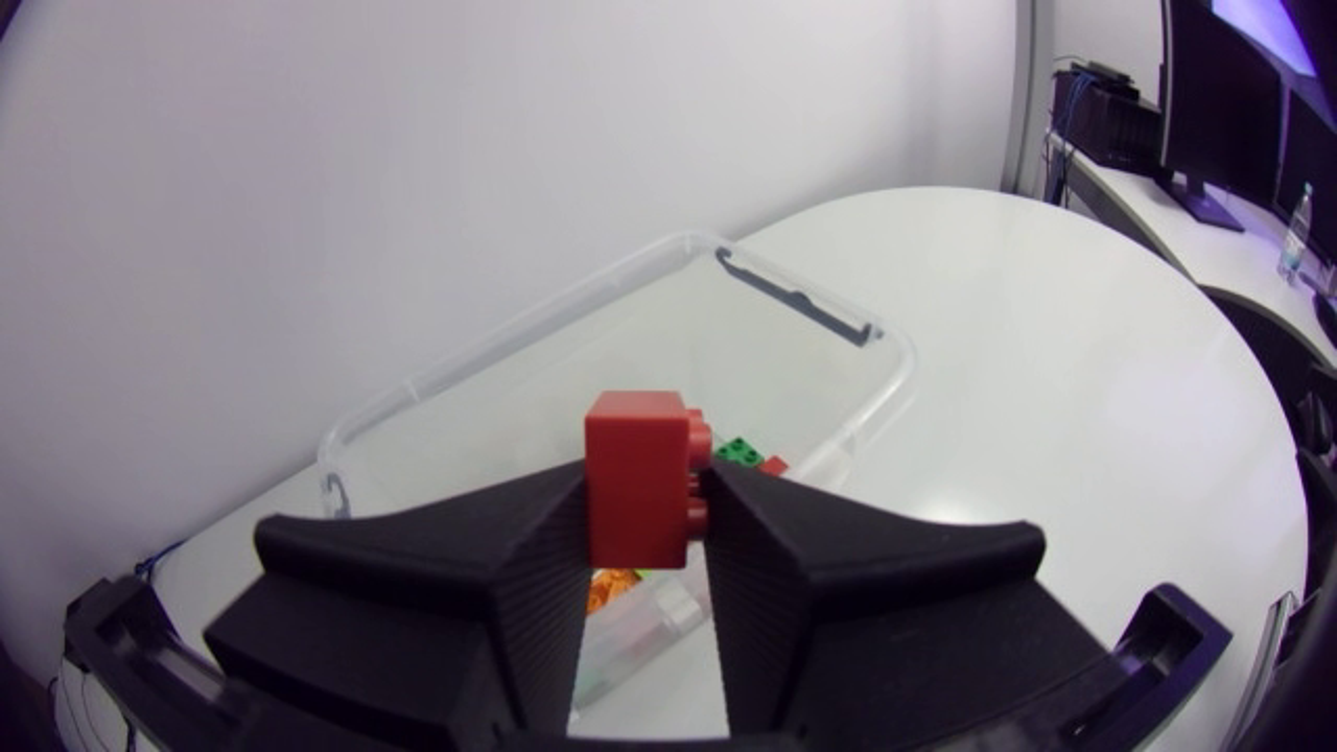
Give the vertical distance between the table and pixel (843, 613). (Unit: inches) 11.2 inches
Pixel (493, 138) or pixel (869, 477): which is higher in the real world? Pixel (493, 138)
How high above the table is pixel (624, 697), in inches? 0.0 inches
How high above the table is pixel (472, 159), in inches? 8.9 inches
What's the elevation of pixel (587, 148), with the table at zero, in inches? 7.5 inches
